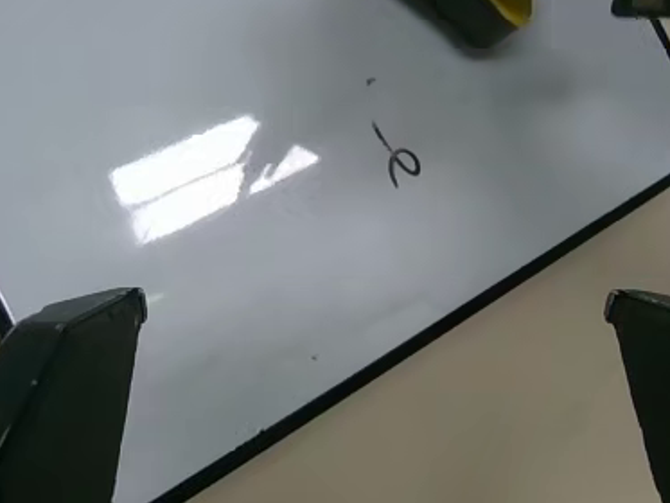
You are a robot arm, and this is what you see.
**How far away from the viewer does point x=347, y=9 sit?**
22.6cm

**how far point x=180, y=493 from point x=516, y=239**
14.0cm

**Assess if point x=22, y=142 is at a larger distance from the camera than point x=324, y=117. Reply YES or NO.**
NO

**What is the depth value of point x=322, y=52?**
22.1cm

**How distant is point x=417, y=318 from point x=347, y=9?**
10.1cm

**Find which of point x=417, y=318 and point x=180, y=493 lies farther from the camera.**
Point x=417, y=318

